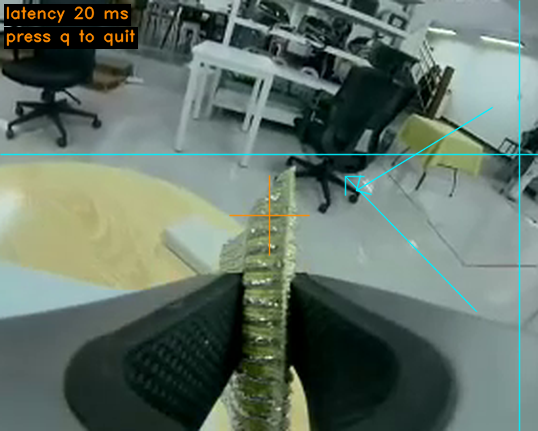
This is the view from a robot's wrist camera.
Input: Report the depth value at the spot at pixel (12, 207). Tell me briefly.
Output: The spot at pixel (12, 207) sits about 0.36 metres away.
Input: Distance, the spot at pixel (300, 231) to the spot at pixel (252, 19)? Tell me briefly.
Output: Estimated: 2.12 metres.
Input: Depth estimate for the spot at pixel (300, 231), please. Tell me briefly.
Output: Depth: 1.84 metres.
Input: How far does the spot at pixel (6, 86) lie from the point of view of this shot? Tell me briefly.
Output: Estimated at 1.92 metres.
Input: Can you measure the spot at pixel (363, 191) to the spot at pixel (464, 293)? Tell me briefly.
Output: I'd say 1.17 metres.
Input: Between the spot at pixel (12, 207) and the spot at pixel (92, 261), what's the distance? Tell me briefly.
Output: About 0.16 metres.
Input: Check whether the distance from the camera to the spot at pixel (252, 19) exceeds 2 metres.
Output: yes
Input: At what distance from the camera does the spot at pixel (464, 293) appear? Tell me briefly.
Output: Approximately 1.80 metres.
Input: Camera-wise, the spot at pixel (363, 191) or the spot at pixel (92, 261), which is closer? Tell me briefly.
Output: The closer one is the spot at pixel (92, 261).
